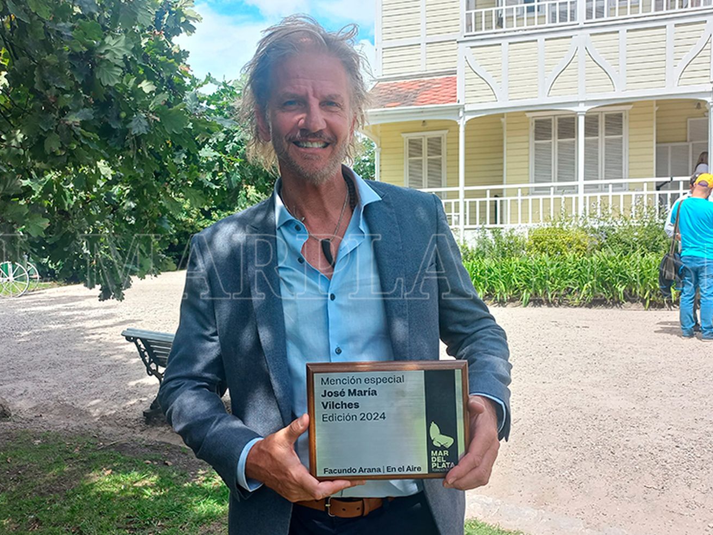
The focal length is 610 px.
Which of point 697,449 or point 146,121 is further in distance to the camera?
point 697,449

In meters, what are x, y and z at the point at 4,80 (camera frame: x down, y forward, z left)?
(-1.08, 3.47, 2.04)

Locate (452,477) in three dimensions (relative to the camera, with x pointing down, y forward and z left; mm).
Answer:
(484, 1399, -220)

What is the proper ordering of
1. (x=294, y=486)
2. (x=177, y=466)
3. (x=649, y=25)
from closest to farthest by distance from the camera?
(x=294, y=486) → (x=177, y=466) → (x=649, y=25)

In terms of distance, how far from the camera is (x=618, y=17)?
15.2m

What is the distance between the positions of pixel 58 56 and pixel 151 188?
3.23 feet

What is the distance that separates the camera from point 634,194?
14.8 meters

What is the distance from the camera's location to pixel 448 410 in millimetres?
1413

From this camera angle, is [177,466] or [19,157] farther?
[177,466]

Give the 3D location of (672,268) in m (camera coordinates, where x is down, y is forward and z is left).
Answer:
(0.02, 8.58, -4.41)

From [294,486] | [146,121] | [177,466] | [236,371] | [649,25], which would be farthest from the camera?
[649,25]

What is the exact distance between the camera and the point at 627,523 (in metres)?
3.68

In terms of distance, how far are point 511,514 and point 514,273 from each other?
8924 millimetres

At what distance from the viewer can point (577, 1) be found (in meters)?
15.8

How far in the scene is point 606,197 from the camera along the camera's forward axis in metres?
15.4

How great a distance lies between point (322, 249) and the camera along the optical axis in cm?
180

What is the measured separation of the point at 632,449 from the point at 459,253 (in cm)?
382

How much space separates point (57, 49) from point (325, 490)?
254cm

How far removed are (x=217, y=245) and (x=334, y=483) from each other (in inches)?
31.0

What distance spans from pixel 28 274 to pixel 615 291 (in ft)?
59.7

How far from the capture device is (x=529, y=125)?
16838 millimetres

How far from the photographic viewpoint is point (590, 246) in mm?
13605

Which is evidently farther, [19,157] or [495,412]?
[19,157]
